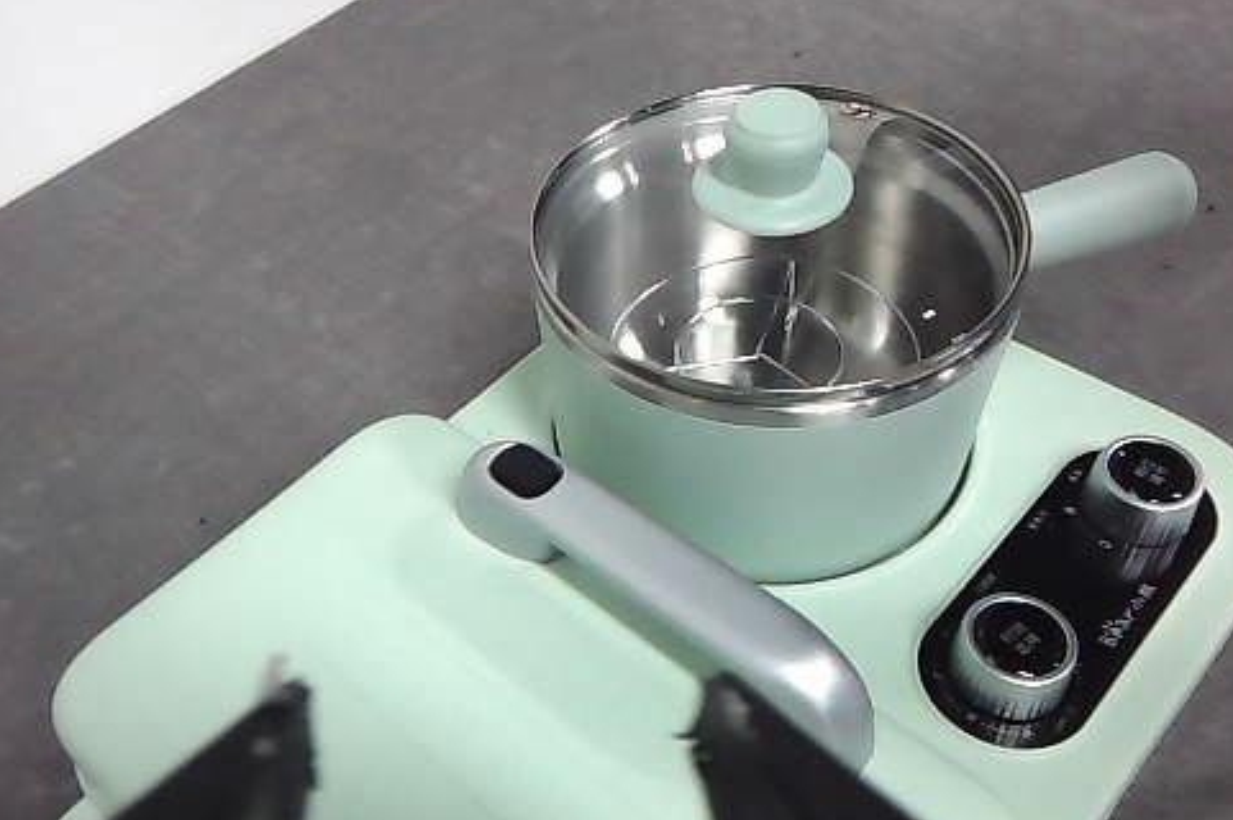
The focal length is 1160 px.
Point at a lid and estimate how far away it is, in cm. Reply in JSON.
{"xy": [770, 254], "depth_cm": 42.4}
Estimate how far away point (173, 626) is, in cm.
36.8
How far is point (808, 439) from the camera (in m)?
0.34
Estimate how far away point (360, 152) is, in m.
0.69
